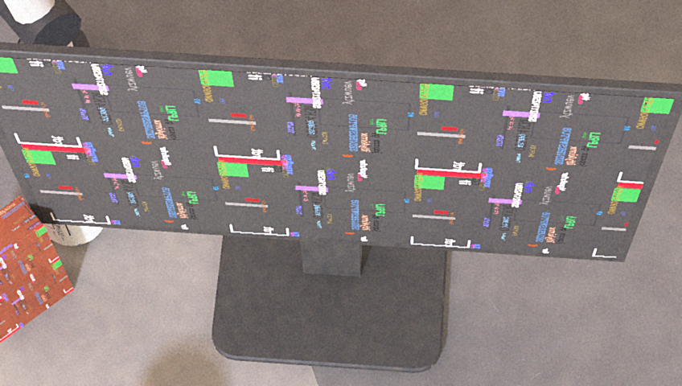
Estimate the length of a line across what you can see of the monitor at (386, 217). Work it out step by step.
True size ≈ 53.2 cm
Opposite edges: (25, 196), (634, 233)
Size in pixels = √((634 − 25)² + (233 − 196)²) = 610 px
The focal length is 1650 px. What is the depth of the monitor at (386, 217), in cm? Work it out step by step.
Depth = focal length × true size / size in pixels = 1650 × 53.2 / 610 = 143.9 cm
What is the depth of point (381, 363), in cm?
156.0
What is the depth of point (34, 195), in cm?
144.7
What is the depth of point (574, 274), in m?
1.60
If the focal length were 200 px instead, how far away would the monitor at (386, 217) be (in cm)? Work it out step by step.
Depth = focal length × true size / size in pixels = 200 × 53.2 / 610 = 17.4 cm
